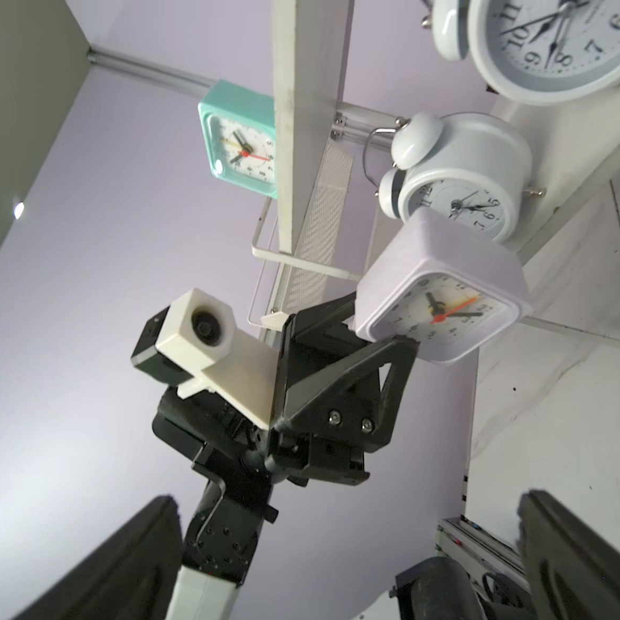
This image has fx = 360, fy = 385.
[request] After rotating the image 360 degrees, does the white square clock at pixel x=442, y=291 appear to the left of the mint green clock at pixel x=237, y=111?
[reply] No
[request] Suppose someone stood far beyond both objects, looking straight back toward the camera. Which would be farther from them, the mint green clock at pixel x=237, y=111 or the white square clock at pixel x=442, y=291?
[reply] The white square clock
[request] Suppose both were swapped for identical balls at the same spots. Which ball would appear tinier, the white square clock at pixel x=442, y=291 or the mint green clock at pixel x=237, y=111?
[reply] The mint green clock
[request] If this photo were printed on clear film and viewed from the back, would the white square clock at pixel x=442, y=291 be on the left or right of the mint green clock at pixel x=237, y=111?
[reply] Left
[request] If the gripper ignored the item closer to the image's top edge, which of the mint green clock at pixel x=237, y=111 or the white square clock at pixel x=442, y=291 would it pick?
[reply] The white square clock
